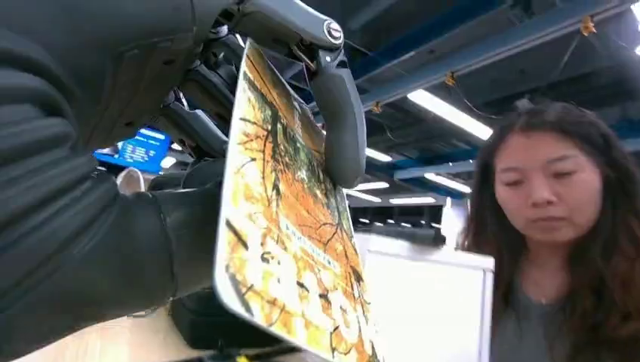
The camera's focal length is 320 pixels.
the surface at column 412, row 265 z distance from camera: 34.1 centimeters
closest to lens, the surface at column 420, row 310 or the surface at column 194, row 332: the surface at column 420, row 310
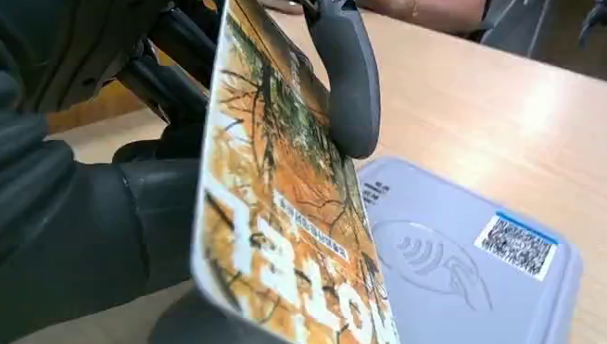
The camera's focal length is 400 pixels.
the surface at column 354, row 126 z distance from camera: 12.6 centimeters
